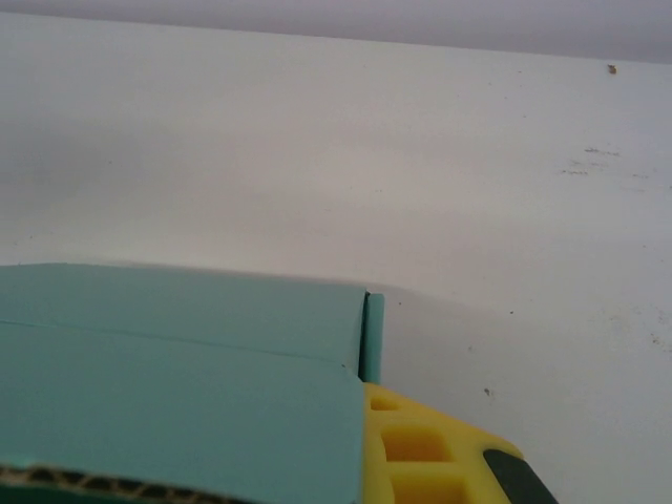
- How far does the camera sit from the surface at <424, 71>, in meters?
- The surface at <424, 71> sits about 0.349 m away.
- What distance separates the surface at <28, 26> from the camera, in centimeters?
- 42.6 cm.
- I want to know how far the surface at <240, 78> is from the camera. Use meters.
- Its depth is about 0.350 m.
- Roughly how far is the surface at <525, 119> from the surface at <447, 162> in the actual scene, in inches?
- approx 3.2 in
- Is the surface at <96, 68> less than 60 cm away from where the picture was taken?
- yes
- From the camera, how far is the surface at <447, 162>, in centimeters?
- Its depth is about 27.2 cm.
